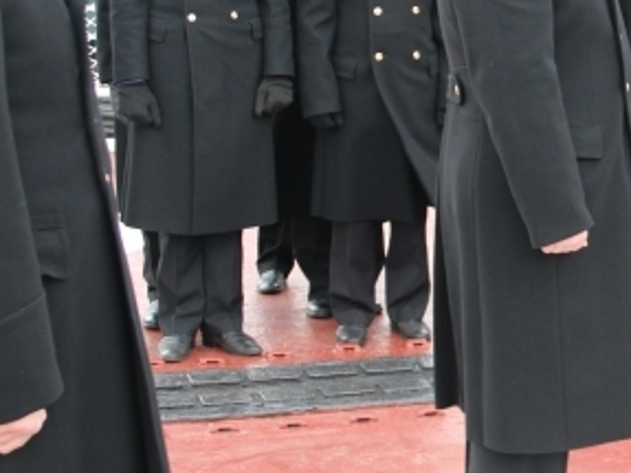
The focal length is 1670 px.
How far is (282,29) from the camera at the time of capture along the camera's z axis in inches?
229

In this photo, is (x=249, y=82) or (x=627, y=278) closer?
(x=627, y=278)

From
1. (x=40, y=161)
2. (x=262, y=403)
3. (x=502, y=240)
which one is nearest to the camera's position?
(x=40, y=161)

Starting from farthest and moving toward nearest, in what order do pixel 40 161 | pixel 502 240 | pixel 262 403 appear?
pixel 262 403 → pixel 502 240 → pixel 40 161

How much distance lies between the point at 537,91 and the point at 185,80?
2.56 metres

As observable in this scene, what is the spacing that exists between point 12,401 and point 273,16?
3.63 metres

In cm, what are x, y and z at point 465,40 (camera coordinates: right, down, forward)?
(30, -40, 341)

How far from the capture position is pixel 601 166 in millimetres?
3514

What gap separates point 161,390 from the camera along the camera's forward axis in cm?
535

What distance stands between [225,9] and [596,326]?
2.55 metres

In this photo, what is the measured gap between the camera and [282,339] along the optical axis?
604 cm

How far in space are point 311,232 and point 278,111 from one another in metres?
0.85

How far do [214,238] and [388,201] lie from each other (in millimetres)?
616

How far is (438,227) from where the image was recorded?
391cm

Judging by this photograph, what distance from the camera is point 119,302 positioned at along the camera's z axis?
8.49ft

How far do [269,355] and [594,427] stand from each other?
2.40 meters

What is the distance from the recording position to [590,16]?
11.4 ft

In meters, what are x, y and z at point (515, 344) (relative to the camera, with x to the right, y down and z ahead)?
(0.42, 0.23, 3.50)

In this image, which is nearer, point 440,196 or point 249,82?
point 440,196

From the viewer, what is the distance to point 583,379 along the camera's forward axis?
352 centimetres

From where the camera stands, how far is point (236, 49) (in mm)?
5754

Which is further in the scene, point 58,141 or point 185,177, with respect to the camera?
point 185,177

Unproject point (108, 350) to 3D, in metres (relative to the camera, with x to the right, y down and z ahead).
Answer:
(-0.31, 0.17, 2.57)
